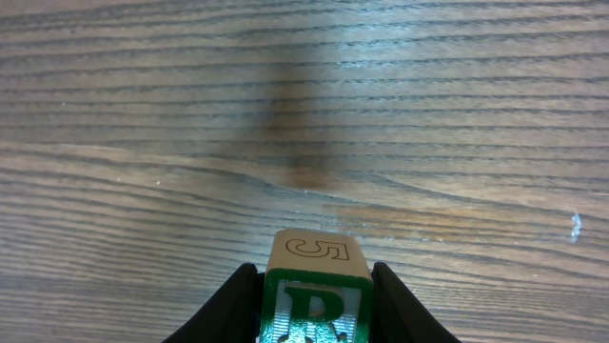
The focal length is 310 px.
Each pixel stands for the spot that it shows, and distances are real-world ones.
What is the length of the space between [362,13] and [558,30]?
0.279 ft

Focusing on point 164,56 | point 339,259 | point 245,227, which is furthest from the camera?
point 245,227

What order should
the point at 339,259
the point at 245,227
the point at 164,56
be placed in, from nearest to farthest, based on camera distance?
the point at 339,259 < the point at 164,56 < the point at 245,227

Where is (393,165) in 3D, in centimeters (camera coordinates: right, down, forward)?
(4.2, -0.3, 14.7)

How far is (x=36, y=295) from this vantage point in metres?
0.164

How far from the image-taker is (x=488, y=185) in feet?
0.492

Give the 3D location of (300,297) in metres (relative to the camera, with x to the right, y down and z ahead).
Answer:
(-0.001, 0.032, 0.078)

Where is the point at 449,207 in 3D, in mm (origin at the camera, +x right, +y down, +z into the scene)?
(71, 17, 153)

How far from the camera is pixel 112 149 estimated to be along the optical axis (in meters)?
0.144

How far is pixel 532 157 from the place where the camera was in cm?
14.6

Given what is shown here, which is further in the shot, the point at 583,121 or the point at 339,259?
the point at 583,121

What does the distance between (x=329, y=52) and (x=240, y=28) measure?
39 mm

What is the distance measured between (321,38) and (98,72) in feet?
0.324

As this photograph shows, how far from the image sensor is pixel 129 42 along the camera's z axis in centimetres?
13.1

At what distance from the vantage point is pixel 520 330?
173mm

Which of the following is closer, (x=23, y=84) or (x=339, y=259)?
(x=339, y=259)

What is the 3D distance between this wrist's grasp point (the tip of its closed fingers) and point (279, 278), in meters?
0.020

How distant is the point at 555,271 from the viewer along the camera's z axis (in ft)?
0.535

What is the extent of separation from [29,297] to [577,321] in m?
0.301

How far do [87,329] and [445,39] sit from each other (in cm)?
23.6

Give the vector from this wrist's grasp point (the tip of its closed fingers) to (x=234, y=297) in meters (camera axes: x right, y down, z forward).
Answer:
(-0.015, -0.005, -0.024)

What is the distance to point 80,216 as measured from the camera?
152mm

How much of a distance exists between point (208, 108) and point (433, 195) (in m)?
0.114

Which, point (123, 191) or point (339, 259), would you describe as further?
point (123, 191)

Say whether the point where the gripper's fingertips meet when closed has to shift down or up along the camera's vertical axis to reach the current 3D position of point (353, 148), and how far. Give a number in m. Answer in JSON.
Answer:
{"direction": "up", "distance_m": 0.045}

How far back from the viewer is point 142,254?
15.9cm

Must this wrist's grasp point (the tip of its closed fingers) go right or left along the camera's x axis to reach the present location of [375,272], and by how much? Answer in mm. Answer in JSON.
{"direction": "right", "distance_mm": 20}
